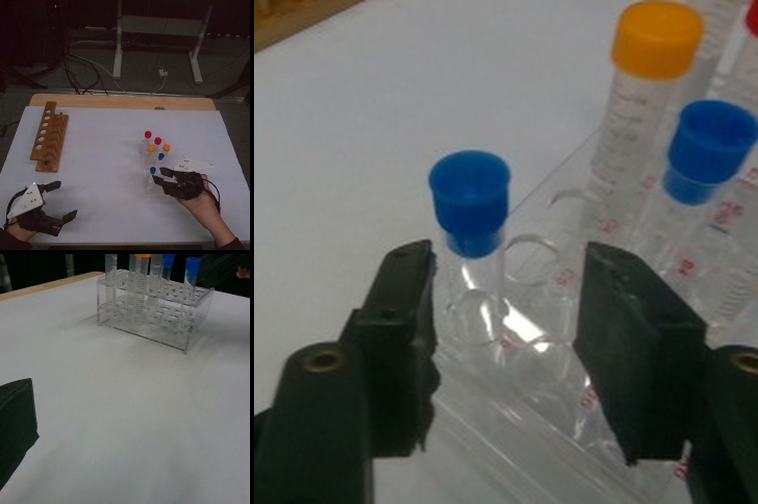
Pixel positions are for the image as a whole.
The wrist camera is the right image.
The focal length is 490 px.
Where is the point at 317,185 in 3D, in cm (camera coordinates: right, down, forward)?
(-10.3, -3.7, 25.7)

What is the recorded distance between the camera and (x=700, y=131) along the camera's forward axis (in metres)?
0.10

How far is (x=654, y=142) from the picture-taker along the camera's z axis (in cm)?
14.6

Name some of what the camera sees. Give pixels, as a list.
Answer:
- clear rack (569, 390)

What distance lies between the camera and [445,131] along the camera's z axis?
0.28 metres

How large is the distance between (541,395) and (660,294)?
4.9cm

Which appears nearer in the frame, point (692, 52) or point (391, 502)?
point (692, 52)

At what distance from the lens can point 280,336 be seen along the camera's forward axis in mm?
201

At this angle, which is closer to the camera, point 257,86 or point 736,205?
point 736,205

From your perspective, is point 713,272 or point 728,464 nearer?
point 728,464

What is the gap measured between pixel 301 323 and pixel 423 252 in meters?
0.14

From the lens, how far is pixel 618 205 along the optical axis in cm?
15.6

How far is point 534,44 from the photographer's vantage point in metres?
0.34

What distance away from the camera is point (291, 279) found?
21.9 centimetres

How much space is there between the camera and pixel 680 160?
11.0 cm

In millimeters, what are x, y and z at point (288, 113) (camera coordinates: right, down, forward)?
(-137, -87, 294)

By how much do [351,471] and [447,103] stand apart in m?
0.28

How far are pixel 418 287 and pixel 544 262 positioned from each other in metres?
0.07
